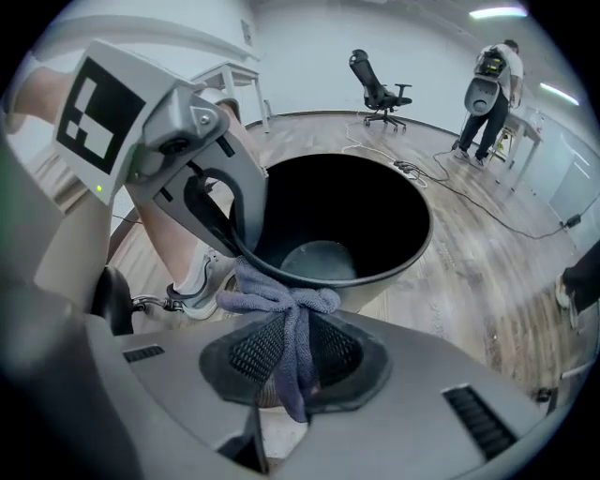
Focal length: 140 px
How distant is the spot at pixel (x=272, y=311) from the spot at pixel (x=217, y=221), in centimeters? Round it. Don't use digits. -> Ten centimetres.
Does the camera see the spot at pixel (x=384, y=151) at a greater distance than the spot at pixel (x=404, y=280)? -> Yes.
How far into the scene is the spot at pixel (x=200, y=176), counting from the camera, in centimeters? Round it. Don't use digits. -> Ten centimetres.
